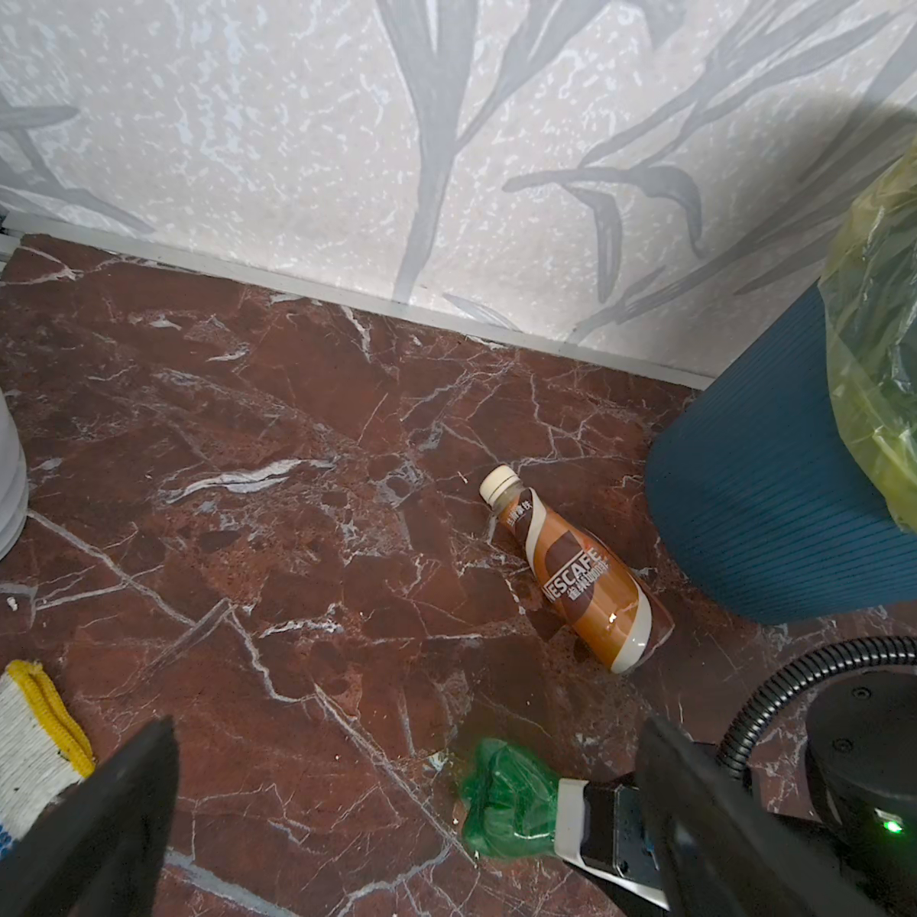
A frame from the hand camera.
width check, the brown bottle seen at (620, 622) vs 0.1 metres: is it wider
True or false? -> False
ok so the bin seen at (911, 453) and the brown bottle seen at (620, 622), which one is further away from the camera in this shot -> The brown bottle
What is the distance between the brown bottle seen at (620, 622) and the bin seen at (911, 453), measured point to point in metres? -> Roughly 0.184 metres
